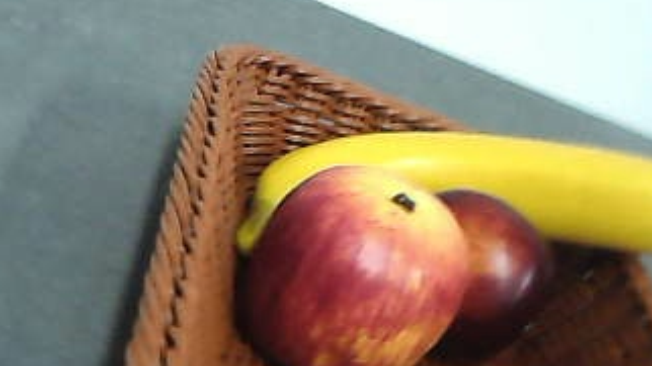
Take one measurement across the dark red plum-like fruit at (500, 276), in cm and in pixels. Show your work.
Physical size ≈ 5.5 cm
Edge pixels: (495, 198), (505, 341)
Size in pixels = √((505 - 495)² + (341 - 198)²) = 143 px
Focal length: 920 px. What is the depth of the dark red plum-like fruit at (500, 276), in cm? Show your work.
Depth = focal length × physical size / size in pixels = 920 × 5.5 / 143 = 35.4 cm
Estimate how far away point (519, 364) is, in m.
0.385
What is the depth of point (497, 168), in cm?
38.5
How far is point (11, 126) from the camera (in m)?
0.399
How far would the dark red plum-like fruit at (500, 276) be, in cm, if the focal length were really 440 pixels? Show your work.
Depth = focal length × physical size / size in pixels = 440 × 5.5 / 143 = 16.9 cm
